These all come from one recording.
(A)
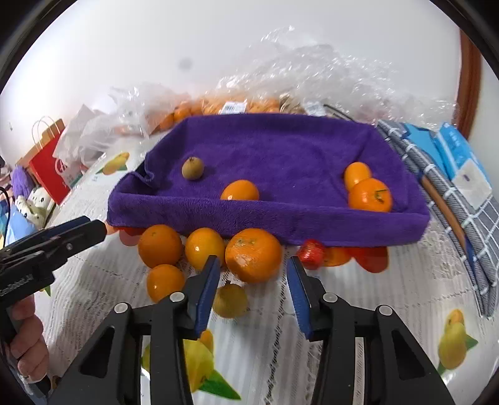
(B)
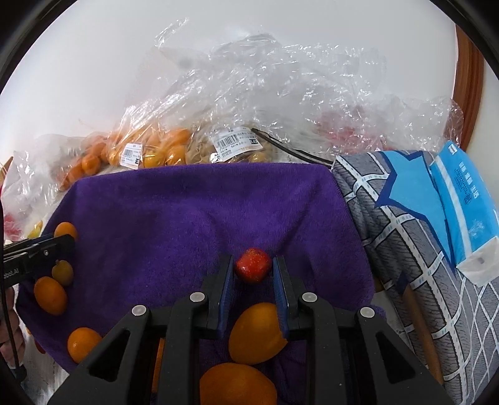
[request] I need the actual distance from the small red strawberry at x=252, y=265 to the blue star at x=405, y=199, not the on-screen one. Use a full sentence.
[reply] The estimated distance from the blue star at x=405, y=199 to the small red strawberry at x=252, y=265 is 13.5 cm.
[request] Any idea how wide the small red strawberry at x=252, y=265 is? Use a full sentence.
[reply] A gripper closing on the small red strawberry at x=252, y=265 needs an opening of about 2.2 cm.
